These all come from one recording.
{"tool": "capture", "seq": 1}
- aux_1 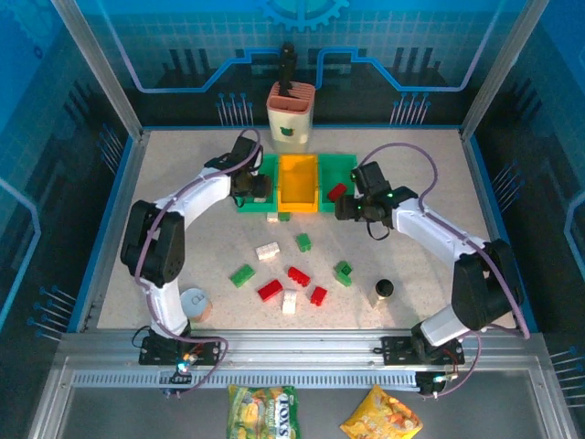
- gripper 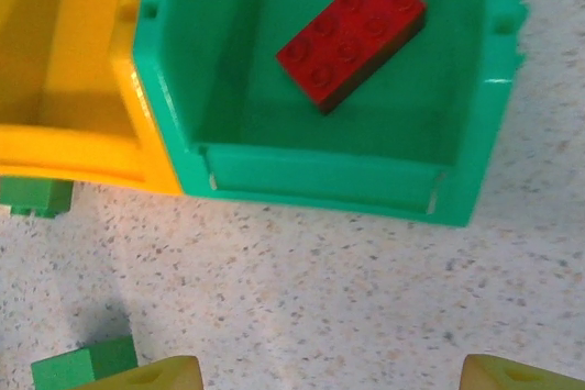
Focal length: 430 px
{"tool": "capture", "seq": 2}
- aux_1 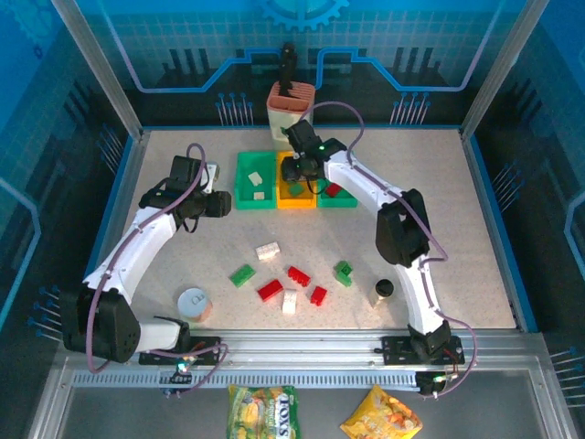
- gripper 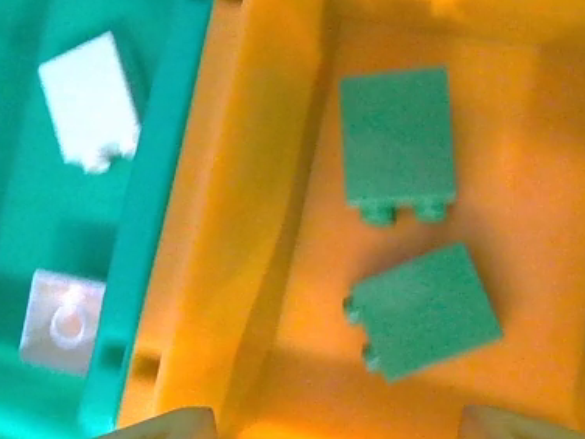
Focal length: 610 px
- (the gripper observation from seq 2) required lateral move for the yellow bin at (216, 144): left
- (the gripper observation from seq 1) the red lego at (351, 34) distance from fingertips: 15 cm
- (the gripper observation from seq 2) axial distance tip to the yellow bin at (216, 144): 6 cm
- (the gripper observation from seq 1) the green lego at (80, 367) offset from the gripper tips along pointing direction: 7 cm
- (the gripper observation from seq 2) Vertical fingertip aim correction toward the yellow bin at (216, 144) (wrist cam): up
